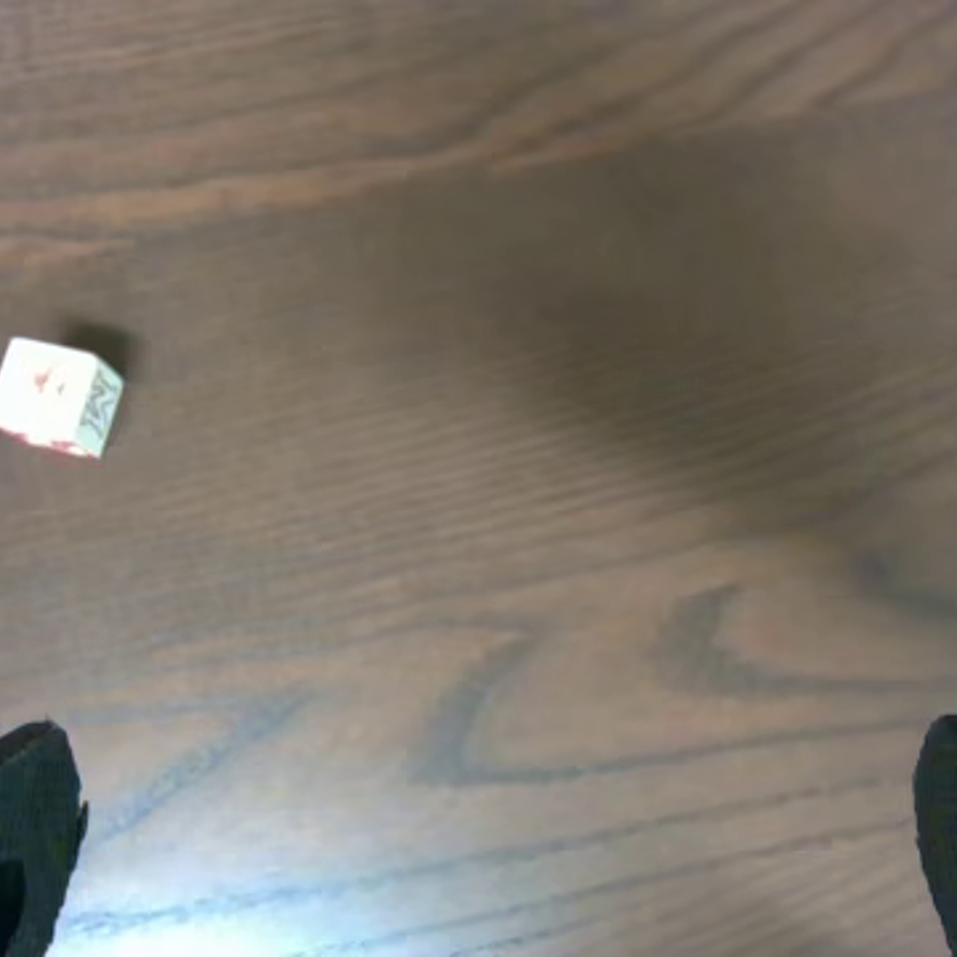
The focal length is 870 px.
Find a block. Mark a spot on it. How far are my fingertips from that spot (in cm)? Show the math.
Where the fingertips would meet: pixel (482, 791), depth ≈ 9.5 cm
Block: pixel (57, 389), depth ≈ 28.5 cm
Ahead = object depth - fingertip depth = 28.5 - 9.5 = 19.0 cm
Right of the fingertips ≈ -14.1 cm
Down from the fingertips ≈ -6.3 cm
Straight-line distance = √(ahead² + right² + down²) = √(19.0² + (-14.1)² + (-6.3)²) = 24.5 cm
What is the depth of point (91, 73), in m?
0.34
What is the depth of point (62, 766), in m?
0.10
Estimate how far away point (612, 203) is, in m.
0.35
